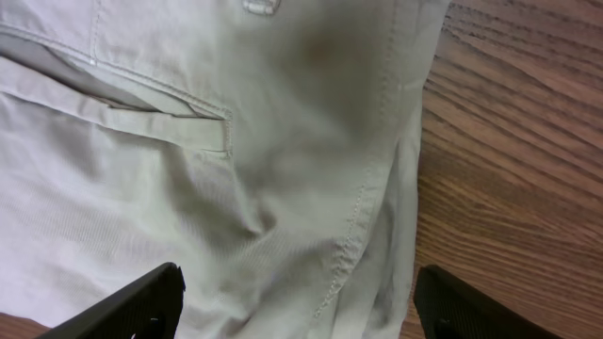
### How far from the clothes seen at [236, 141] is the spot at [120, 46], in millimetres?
77 millimetres

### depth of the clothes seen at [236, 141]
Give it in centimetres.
16.4 centimetres

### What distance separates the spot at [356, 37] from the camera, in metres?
0.140 metres

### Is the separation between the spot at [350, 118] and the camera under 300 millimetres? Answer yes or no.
yes

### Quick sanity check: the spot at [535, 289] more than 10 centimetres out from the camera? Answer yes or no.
yes

